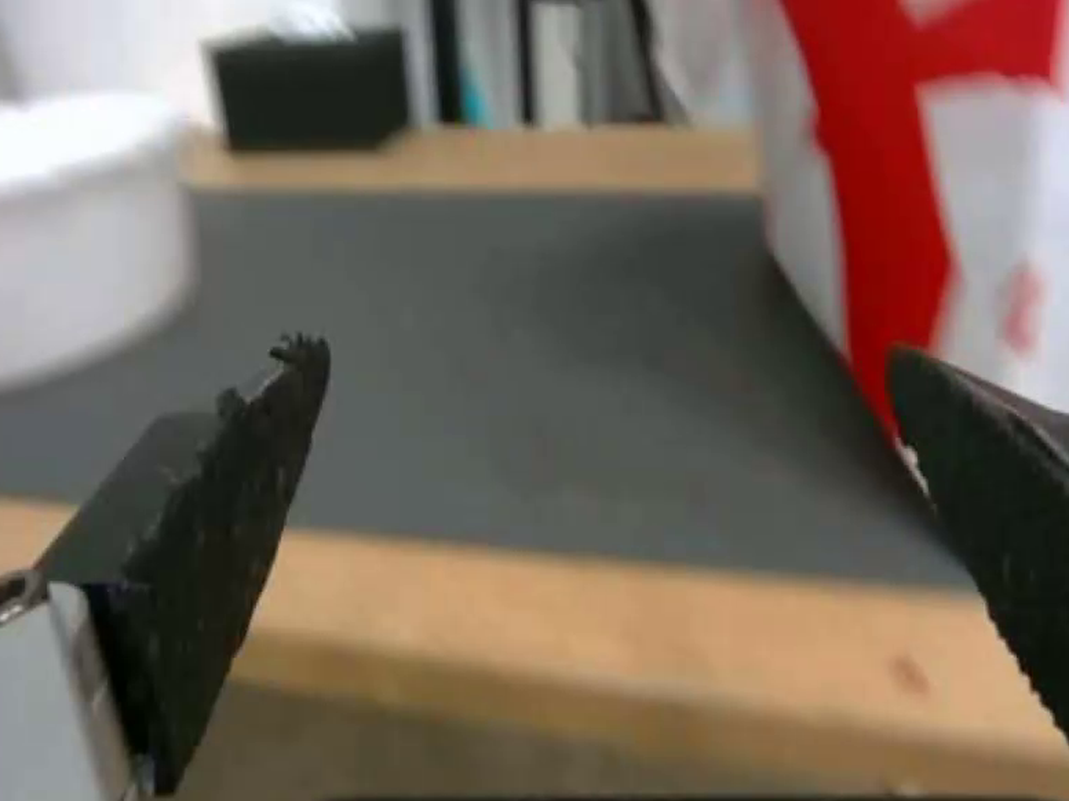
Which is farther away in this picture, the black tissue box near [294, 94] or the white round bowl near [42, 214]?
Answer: the black tissue box
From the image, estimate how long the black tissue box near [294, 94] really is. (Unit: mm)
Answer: 217 mm
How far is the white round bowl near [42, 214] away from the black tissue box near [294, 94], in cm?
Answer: 44.9 cm
